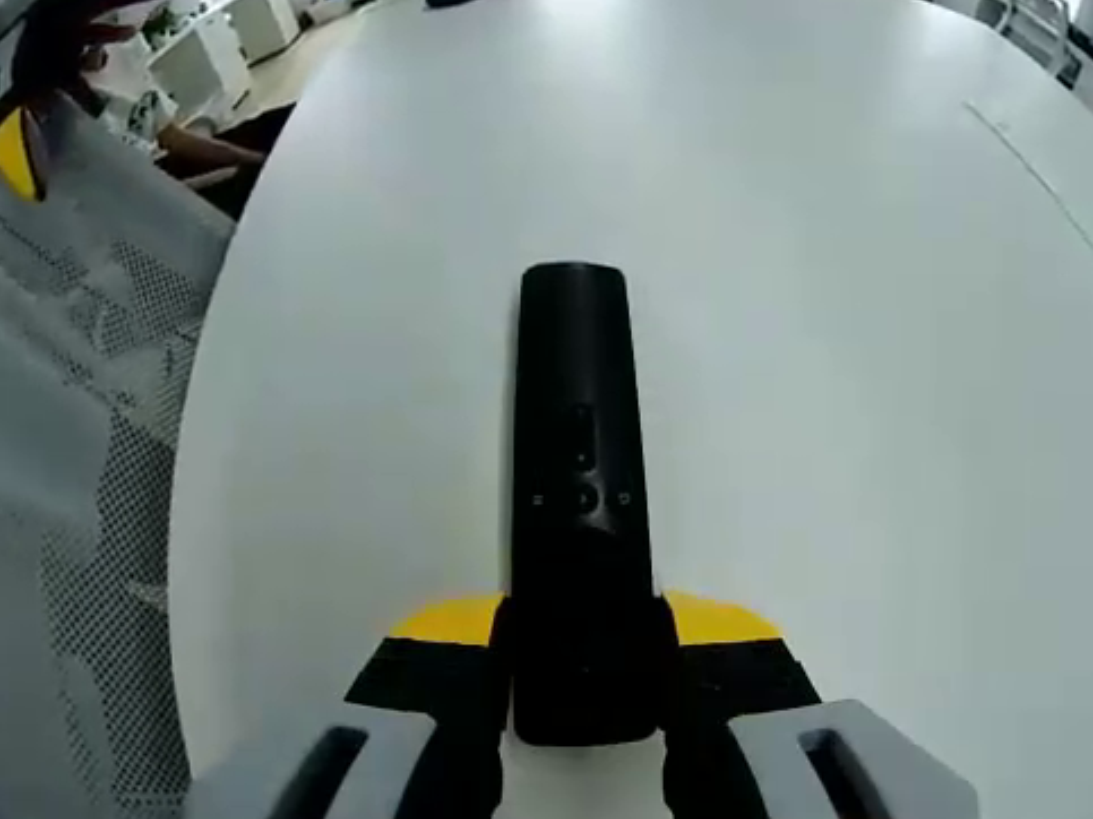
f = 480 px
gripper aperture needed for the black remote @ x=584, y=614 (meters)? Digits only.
0.036
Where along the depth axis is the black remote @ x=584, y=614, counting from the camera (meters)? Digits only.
0.109
